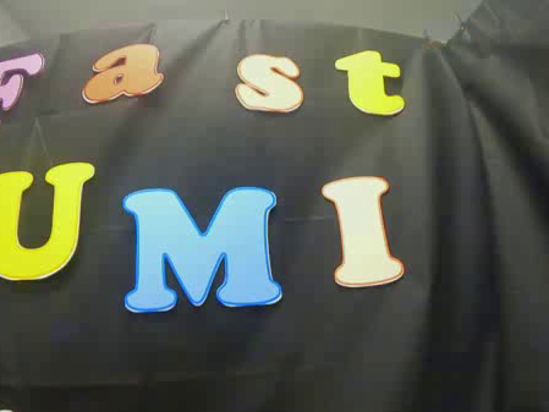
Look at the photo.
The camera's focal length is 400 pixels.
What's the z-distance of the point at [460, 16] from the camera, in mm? 1055 mm.
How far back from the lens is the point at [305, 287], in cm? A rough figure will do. 82 cm.
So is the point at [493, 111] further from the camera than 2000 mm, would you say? No.
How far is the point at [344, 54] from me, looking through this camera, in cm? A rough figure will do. 108 cm.
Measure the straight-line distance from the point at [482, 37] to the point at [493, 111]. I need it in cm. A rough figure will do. 29 cm.
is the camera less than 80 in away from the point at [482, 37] Yes.
